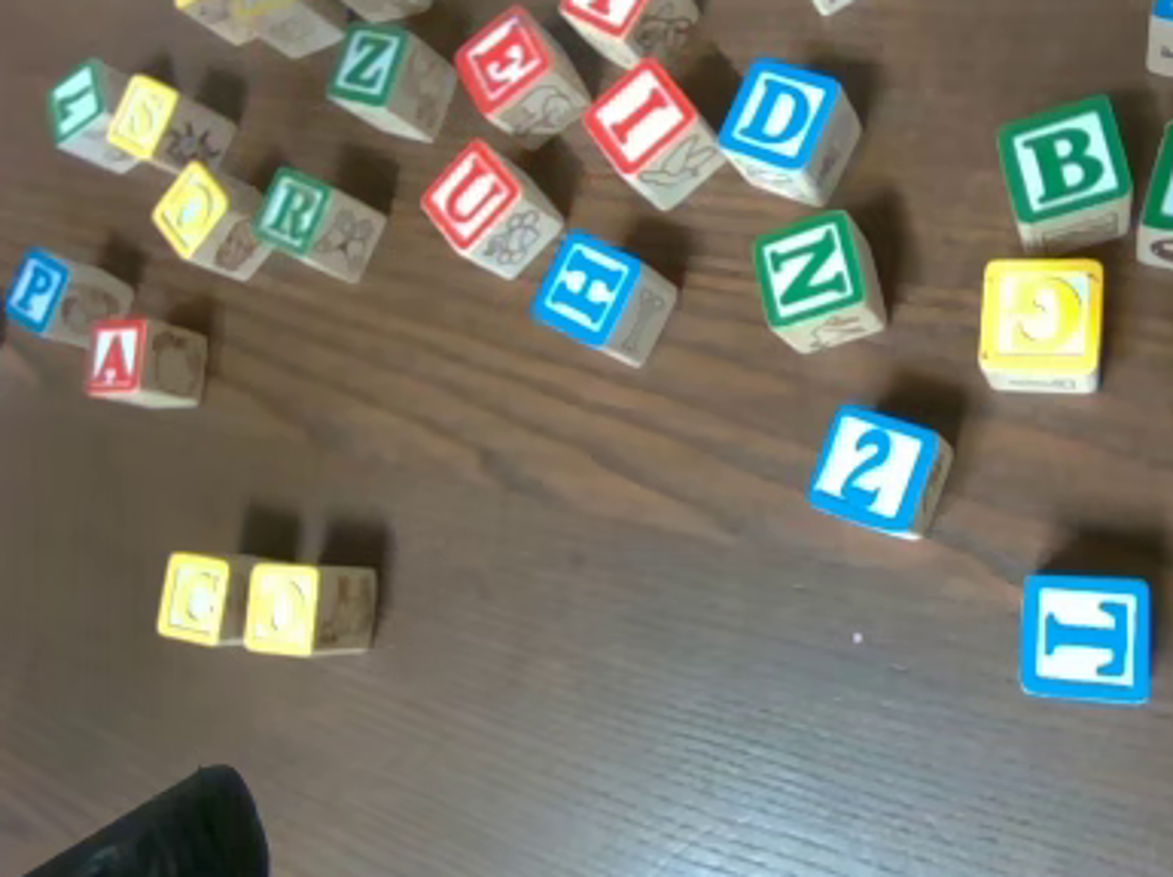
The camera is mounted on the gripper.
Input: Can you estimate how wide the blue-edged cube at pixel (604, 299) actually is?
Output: roughly 4.1cm
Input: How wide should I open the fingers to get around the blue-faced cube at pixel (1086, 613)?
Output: roughly 3.0cm
